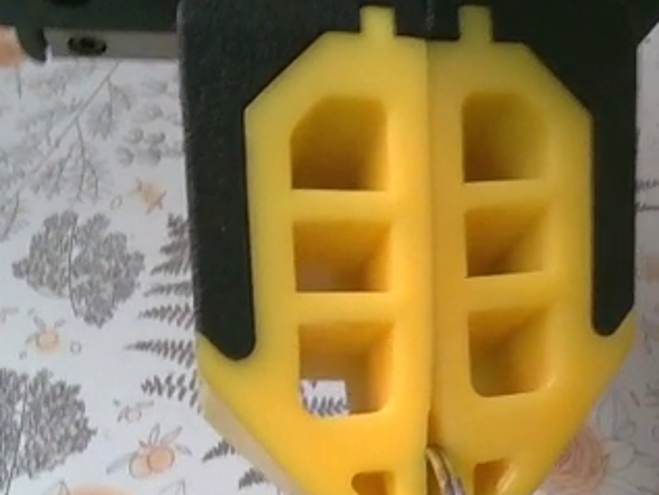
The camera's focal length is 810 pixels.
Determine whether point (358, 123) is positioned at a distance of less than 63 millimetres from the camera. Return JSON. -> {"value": false}
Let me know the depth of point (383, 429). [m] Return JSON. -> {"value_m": 0.089}
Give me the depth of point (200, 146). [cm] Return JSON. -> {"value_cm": 8.6}
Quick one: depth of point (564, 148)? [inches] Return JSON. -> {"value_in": 3.6}
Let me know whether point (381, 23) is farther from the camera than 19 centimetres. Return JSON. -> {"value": false}
